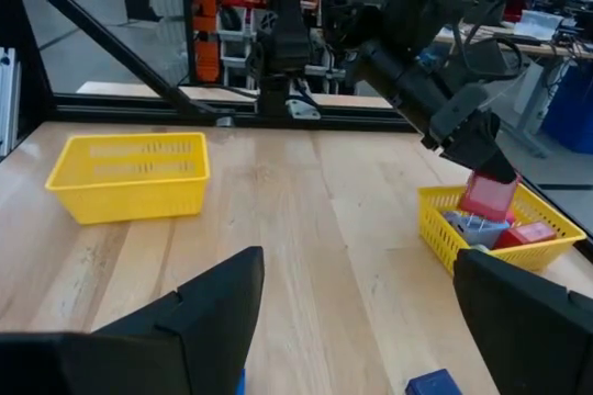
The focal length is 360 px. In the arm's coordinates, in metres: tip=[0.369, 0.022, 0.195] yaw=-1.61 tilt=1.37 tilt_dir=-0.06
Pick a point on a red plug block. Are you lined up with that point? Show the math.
Red plug block: pixel (532, 234)
Going straight down, the gripper lands: below the picture
Offset right in the picture ≈ 0.228 m
Offset up in the picture ≈ 0.219 m
Picture right, in the arm's axes = (cos(yaw), sin(yaw)) = (cos(-1.61), sin(-1.61)) = (-0.039, -0.999)
Picture up, in the arm's axes = (-sin(yaw), cos(yaw)) = (0.999, -0.039)
Move = offset right × picture right + offset up × picture up = 0.228 × (-0.039, -0.999) + 0.219 × (0.999, -0.039) = (0.210, -0.236) m
Target = tip + move = (0.369, 0.022) + (0.210, -0.236) = (0.579, -0.214) m
Distance to move = √(0.210² + (-0.236)²) = 0.316 m
Lined up (within 0.02 m)? 0.316 ≥ 0.02, so no
